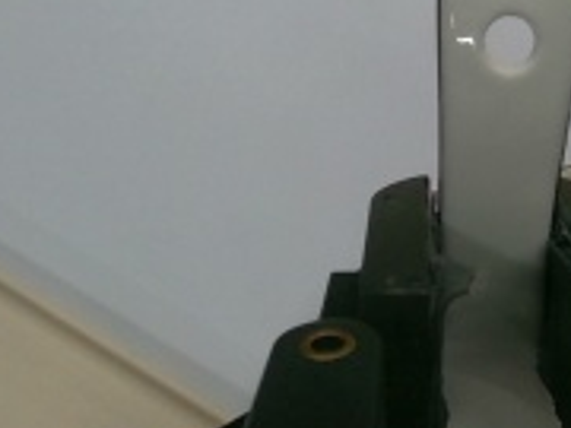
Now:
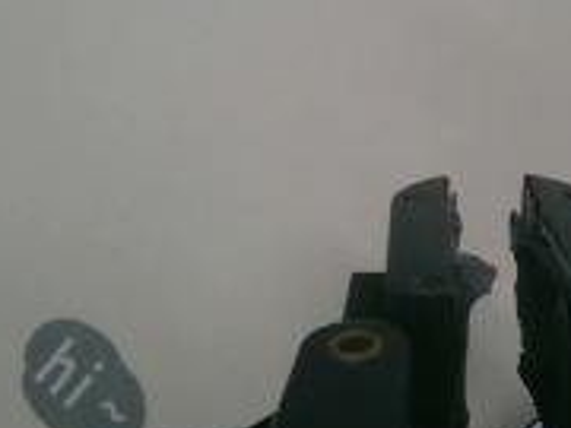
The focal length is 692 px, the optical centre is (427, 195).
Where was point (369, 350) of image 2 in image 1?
on the gripper
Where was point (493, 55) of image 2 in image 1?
out of view
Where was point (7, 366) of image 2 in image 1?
out of view
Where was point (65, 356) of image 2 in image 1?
out of view
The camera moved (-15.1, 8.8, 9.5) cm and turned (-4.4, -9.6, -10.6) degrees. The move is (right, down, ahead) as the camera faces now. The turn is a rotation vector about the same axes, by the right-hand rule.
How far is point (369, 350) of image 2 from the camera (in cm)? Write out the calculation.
Same point in image 1: it moves with the camera, so can't triangulate
Depth: about 7.0 cm
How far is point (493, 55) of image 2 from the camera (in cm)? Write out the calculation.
Same point in image 1: out of view, so can't triangulate
Depth: about 16.0 cm
